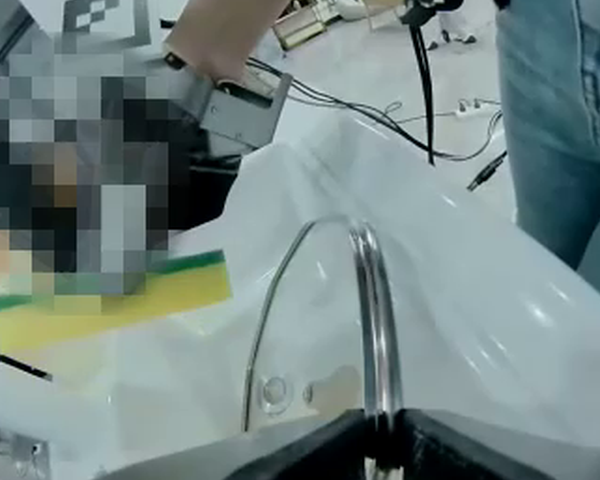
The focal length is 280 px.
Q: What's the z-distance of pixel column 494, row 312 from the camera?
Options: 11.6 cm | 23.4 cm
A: 11.6 cm
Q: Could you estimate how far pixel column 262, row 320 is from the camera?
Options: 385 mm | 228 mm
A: 385 mm
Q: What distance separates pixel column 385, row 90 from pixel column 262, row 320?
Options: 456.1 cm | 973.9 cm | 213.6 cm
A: 213.6 cm
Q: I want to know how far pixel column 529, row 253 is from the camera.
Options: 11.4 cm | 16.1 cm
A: 11.4 cm
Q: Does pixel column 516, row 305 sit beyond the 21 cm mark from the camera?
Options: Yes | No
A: No
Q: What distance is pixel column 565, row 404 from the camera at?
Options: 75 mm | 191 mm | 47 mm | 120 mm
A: 75 mm
